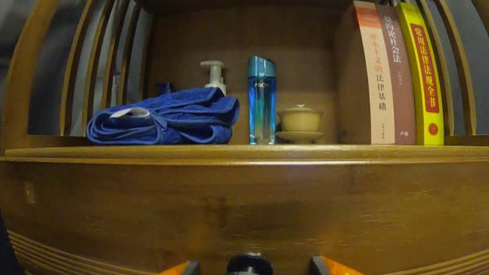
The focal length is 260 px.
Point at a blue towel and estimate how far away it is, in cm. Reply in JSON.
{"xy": [189, 116], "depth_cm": 28.4}
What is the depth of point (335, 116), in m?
0.513
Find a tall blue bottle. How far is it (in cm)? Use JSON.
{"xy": [262, 92], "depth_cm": 46.2}
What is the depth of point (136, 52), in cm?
46.5
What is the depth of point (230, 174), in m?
0.157
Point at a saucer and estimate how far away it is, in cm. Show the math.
Location: (300, 137)
Edge pixels: (278, 137), (320, 137)
Apparent size = 320 - 278 = 42 px
Real size: about 7.6 cm
Distance = focal length * real size / apparent size = 260 * 7.6 / 42 = 47.0 cm
